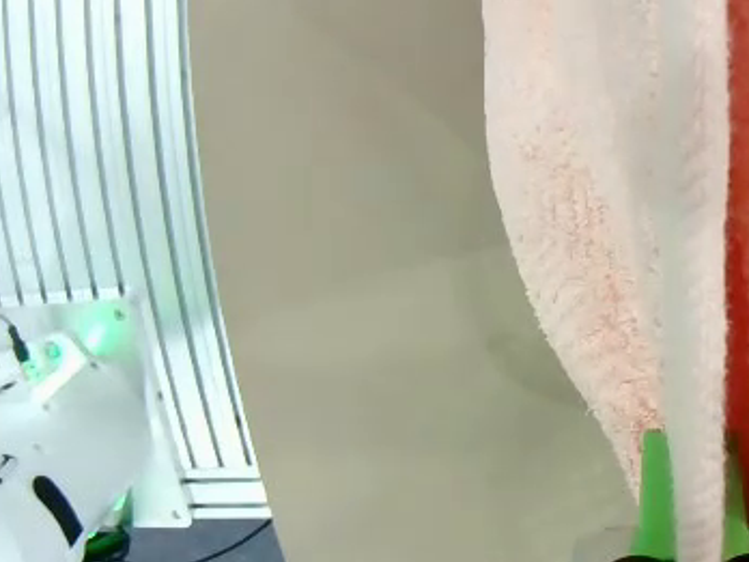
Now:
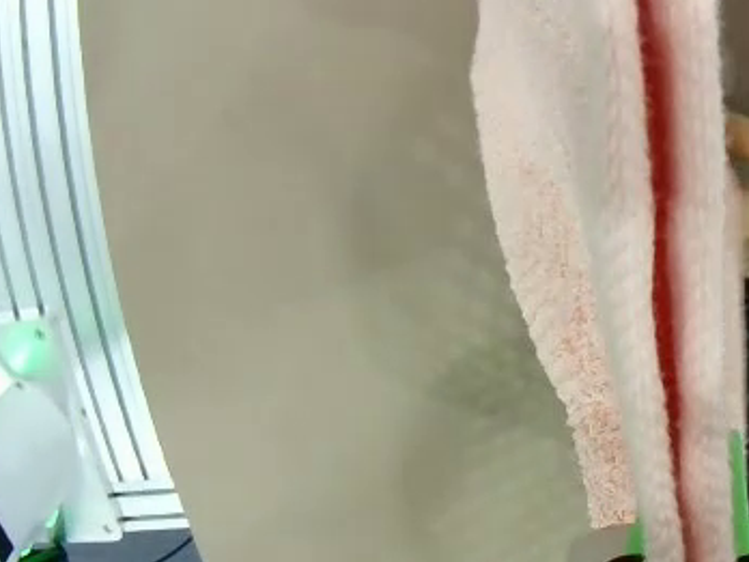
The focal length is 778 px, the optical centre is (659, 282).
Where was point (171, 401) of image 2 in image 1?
[262, 387]
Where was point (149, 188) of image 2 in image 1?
[254, 167]
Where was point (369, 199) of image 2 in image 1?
[486, 189]
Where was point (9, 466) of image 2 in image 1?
[78, 446]
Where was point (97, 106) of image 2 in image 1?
[203, 81]
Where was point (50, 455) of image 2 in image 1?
[123, 437]
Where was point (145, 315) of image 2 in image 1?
[241, 298]
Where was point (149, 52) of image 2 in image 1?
[261, 28]
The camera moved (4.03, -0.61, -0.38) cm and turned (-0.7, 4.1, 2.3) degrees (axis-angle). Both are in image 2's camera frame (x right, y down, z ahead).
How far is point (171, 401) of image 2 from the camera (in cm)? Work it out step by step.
Match in image 1: (262, 387)
Lens distortion: too large to triangulate
Estimated depth ≈ 47.0 cm
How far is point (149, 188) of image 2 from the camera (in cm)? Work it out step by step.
Match in image 1: (254, 167)
Lens distortion: too large to triangulate
Estimated depth ≈ 42.0 cm
